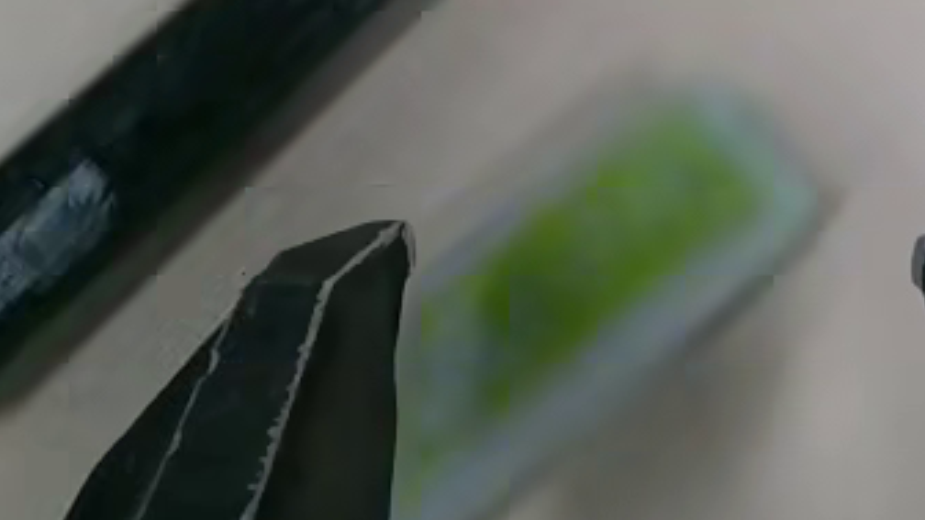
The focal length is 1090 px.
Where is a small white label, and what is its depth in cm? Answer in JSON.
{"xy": [61, 226], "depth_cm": 13.4}
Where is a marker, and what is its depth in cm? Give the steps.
Location: (6, 254)
Opposite edges: (147, 38), (238, 144)
Size in the image = √((238 − 147)² + (144 − 38)²) = 140 px
Physical size ≈ 1.8 cm
Distance from the camera = focal length × physical size ÷ size in the image = 1090 × 1.8 ÷ 140 = 14.0 cm
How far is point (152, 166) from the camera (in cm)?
13.8
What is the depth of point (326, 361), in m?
0.074
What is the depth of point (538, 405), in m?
0.131
